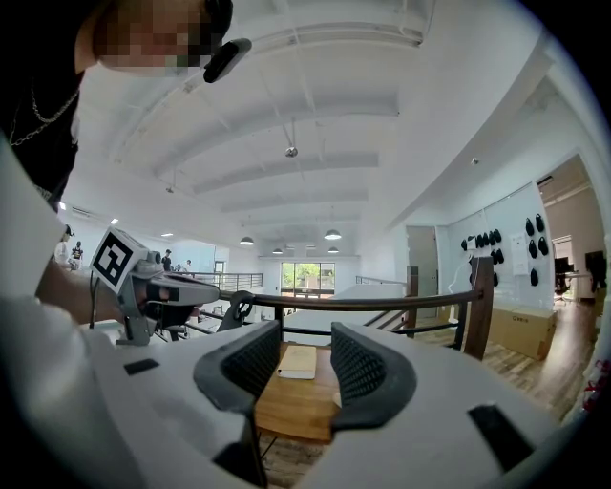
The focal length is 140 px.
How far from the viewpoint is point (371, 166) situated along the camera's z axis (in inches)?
113.69

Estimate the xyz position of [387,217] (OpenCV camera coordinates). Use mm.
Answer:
(1670, -633, 2696)

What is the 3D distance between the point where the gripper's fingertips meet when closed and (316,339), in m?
2.074

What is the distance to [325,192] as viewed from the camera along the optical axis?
168.67 inches

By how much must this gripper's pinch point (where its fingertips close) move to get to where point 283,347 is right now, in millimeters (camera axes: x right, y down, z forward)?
(-131, 549, 663)

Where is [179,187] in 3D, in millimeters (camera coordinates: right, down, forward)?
(-4015, -1932, 3536)

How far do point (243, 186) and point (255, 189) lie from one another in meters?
0.352

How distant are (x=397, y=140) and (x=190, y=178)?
193.86 inches

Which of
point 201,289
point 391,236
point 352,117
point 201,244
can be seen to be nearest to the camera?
point 201,289

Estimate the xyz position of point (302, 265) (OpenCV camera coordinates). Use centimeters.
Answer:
(-15.1, 75.6, 601.3)

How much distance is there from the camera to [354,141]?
241.1 centimetres

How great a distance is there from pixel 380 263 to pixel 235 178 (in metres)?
4.773

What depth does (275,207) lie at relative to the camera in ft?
15.834

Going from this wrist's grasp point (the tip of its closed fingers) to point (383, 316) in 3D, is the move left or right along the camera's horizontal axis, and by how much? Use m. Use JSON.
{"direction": "right", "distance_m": 1.215}

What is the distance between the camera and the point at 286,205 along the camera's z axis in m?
4.732

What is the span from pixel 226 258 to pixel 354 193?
5.392 metres

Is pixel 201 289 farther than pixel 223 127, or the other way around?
pixel 223 127

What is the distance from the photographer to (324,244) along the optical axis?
6054 mm

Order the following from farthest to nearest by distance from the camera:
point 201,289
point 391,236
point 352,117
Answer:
point 391,236 > point 352,117 > point 201,289

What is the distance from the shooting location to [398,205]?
6.961 ft

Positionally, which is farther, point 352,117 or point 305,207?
point 305,207

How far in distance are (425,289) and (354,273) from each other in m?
3.314

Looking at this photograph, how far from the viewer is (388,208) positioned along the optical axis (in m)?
2.612

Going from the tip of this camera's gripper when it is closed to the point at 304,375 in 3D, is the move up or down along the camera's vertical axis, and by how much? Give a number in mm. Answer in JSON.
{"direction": "down", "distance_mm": 473}

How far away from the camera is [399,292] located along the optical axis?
2.051 m

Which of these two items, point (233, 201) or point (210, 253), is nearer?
point (233, 201)

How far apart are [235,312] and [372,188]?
160.95 inches
